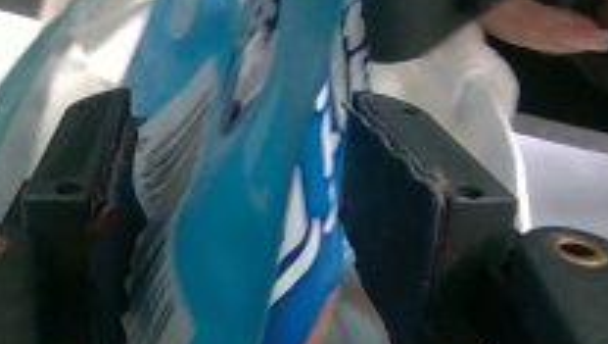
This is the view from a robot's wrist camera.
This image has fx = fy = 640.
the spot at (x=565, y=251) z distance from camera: 8 centimetres.
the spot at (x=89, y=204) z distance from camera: 7 centimetres.
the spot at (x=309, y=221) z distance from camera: 11 centimetres.
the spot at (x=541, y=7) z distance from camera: 23 centimetres.
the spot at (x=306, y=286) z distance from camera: 12 centimetres.
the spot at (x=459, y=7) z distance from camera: 14 centimetres.
